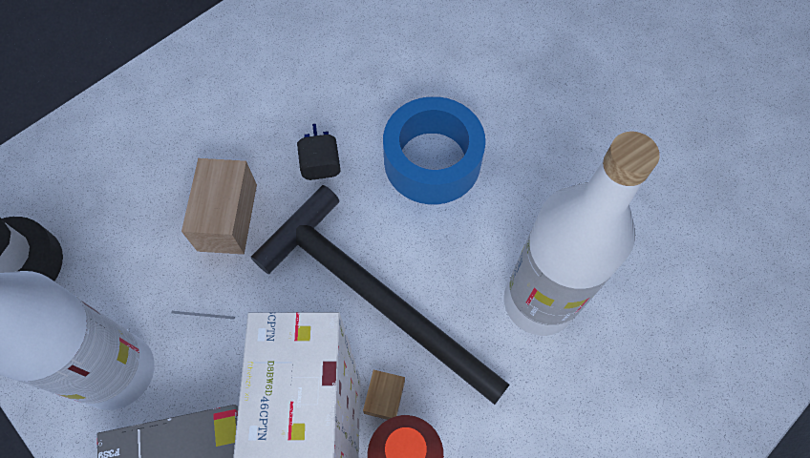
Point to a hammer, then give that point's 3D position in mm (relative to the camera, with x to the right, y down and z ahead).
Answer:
(373,290), at (-32, 62, 647)

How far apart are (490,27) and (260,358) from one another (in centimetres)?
56.8

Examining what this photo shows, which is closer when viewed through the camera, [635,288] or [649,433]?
[649,433]

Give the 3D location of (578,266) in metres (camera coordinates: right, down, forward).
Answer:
(0.131, 0.028, 0.482)

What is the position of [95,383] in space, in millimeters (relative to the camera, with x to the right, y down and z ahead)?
(-264, 131, 544)

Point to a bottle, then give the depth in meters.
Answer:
[579, 239], 0.466 meters

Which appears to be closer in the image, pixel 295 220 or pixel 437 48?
pixel 295 220

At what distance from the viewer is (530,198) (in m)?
0.72

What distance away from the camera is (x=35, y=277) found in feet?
1.55

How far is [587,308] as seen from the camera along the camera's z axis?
666 millimetres

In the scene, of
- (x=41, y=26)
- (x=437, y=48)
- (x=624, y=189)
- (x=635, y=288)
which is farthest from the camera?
(x=41, y=26)

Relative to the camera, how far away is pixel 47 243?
65.9 cm

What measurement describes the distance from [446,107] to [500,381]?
301 millimetres

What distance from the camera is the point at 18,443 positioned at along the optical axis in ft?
4.54

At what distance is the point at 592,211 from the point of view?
44.6cm

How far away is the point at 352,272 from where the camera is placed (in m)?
0.66

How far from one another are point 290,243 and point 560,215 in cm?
30.9

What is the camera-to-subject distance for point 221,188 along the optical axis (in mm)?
662

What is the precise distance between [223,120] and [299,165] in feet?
0.41
